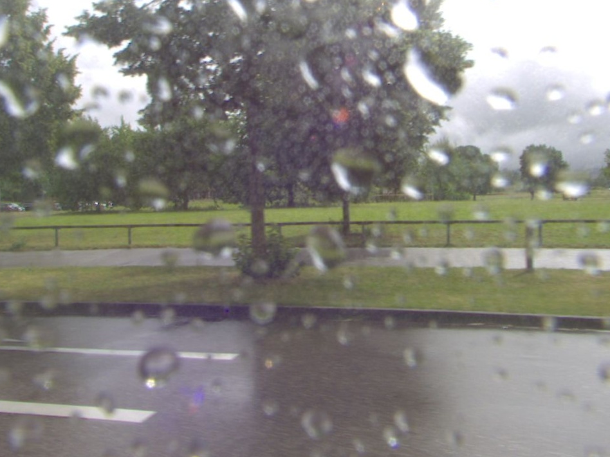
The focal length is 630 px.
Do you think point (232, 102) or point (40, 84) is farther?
point (40, 84)

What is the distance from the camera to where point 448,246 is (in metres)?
16.8

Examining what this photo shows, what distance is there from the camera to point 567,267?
42.4 feet

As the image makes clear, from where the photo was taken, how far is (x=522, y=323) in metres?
7.96

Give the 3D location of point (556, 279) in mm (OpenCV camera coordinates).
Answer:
(4298, 846, 11152)

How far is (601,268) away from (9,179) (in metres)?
19.2

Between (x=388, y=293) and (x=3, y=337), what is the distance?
18.4 ft

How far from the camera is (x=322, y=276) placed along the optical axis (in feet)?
39.1

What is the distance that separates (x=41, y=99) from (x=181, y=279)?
11.8 metres

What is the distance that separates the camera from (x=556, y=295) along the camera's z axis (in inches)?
384

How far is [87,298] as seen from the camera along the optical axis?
953 cm

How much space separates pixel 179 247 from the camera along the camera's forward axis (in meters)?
17.8

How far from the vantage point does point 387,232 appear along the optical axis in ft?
65.5

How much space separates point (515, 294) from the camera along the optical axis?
9983 mm

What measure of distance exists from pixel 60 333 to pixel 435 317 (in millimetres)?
4670

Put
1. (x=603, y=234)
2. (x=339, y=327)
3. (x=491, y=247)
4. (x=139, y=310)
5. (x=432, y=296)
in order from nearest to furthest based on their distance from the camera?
1. (x=339, y=327)
2. (x=139, y=310)
3. (x=432, y=296)
4. (x=491, y=247)
5. (x=603, y=234)

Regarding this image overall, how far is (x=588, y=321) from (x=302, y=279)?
4.81 meters

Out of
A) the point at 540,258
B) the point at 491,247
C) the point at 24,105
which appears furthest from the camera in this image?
the point at 24,105

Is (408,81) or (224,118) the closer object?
(408,81)

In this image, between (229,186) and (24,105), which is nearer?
(24,105)

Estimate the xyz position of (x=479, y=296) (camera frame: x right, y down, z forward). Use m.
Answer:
(2.61, 0.98, 9.73)

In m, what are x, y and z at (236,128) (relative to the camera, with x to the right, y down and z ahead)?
(-5.15, -7.18, 46.76)

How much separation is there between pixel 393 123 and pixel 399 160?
6485 millimetres
